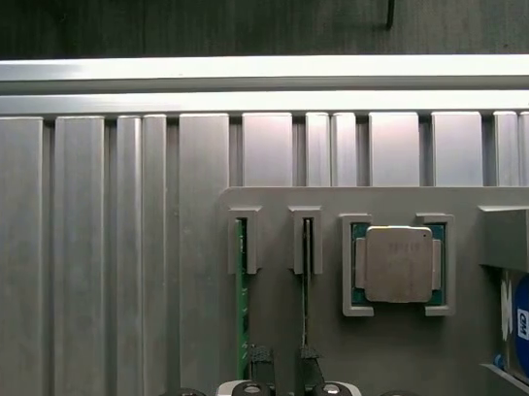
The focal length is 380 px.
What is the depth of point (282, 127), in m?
0.240
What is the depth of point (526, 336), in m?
0.200
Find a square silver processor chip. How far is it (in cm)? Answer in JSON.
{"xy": [398, 250], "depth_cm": 21.6}
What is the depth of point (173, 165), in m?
0.242
